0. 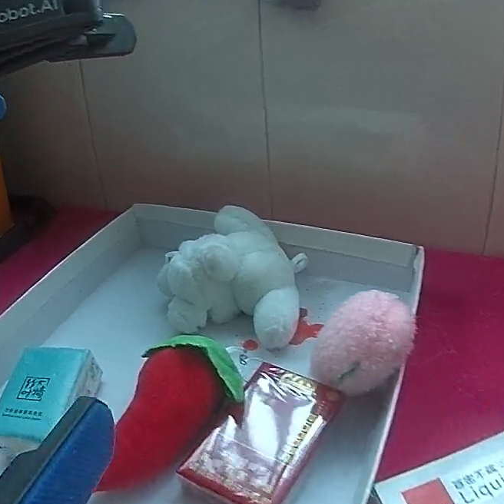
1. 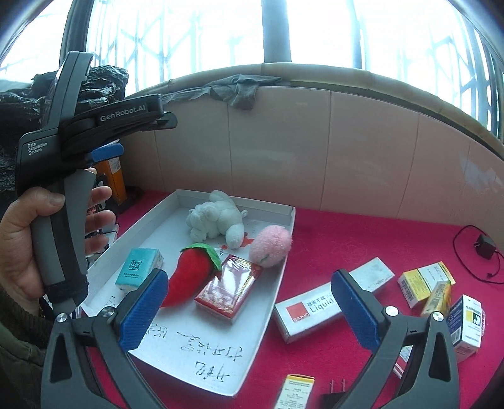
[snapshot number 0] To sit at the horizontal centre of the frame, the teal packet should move right.
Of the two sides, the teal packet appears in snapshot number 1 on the left.
